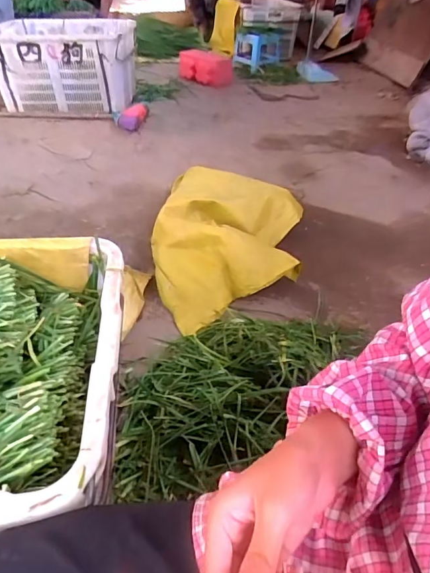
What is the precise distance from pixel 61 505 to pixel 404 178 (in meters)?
1.81

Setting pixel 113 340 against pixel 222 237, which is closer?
pixel 113 340

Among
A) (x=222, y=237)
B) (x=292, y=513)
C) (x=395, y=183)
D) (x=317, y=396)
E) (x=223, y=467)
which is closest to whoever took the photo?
(x=292, y=513)

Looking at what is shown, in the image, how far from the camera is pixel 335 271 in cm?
131.3

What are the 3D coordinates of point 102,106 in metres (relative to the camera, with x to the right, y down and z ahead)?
(-0.521, -0.835, 2.008)

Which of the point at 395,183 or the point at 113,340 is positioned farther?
the point at 395,183

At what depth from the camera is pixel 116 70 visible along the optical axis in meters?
1.87

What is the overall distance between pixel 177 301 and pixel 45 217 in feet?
2.10

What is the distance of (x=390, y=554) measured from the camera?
0.30 meters

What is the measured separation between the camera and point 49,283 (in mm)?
784

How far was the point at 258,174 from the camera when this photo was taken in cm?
180.6

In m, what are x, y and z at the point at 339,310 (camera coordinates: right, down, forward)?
(0.338, 0.067, 1.175)

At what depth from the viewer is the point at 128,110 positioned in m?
1.98

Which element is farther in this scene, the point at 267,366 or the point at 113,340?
the point at 267,366

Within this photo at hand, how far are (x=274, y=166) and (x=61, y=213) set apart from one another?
88.9 cm

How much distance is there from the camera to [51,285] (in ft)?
2.58

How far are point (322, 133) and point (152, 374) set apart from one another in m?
1.61

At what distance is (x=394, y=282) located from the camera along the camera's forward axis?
1.27m

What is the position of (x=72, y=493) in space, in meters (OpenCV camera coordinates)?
(-0.140, 0.203, 0.421)

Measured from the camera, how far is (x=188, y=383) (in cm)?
87.5

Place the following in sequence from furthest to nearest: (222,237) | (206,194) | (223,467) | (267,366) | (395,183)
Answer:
(395,183) → (206,194) → (222,237) → (267,366) → (223,467)

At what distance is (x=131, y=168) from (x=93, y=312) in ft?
3.52

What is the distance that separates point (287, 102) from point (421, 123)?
0.77 metres
